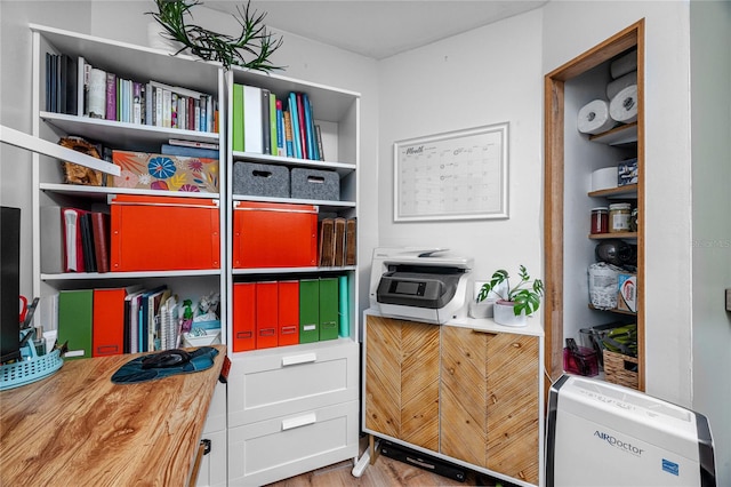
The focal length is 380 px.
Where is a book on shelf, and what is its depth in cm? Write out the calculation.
Location: (252, 120)
Opposite edges: (251, 86), (254, 152)
Span in pixels = sqrt((254 - 251)^2 + (152 - 86)^2) = 66 px
Real span ≈ 26.6 cm
Distance = focal length * real span / span in pixels = 380 * 26.6 / 66 = 153.2 cm
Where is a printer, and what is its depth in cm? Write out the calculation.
Location: (419, 284)
Opposite edges: (370, 278), (470, 289)
Span in pixels = sqrt((470 - 370)^2 + (289 - 278)^2) = 101 px
Real span ≈ 41.4 cm
Distance = focal length * real span / span in pixels = 380 * 41.4 / 101 = 155.8 cm
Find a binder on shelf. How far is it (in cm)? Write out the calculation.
Location: (110, 320)
Opposite edges: (103, 356), (115, 288)
Span in pixels = sqrt((115 - 103)^2 + (356 - 288)^2) = 69 px
Real span ≈ 24.1 cm
Distance = focal length * real span / span in pixels = 380 * 24.1 / 69 = 132.7 cm
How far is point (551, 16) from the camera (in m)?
1.653
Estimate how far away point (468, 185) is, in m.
1.854
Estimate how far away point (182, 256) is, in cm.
139.6
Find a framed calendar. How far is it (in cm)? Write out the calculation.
Location: (452, 175)
Opposite edges: (394, 191), (507, 161)
Span in pixels = sqrt((507 - 394)^2 + (191 - 161)^2) = 117 px
Real span ≈ 58.8 cm
Distance = focal length * real span / span in pixels = 380 * 58.8 / 117 = 191.0 cm
